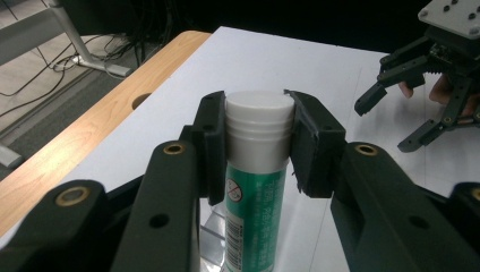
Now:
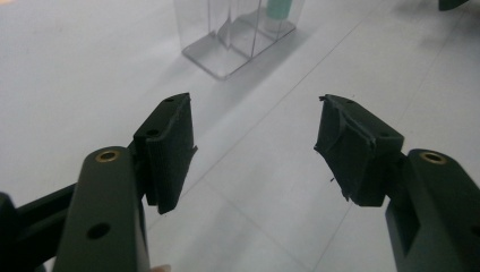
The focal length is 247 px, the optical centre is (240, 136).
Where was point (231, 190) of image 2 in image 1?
out of view
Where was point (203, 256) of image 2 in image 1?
out of view
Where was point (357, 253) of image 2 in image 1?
out of view
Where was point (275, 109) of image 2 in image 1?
out of view
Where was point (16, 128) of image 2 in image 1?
out of view
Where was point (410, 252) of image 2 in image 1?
on the gripper
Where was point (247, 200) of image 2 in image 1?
out of view
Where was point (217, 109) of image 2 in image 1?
out of view
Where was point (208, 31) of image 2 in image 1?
out of view
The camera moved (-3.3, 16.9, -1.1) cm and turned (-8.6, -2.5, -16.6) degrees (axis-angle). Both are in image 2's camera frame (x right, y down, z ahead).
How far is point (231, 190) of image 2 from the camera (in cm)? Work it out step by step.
In image 1: out of view, so can't triangulate
Estimated depth ≈ 17.1 cm
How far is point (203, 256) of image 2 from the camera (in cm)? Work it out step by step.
In image 1: out of view, so can't triangulate
Estimated depth ≈ 14.7 cm
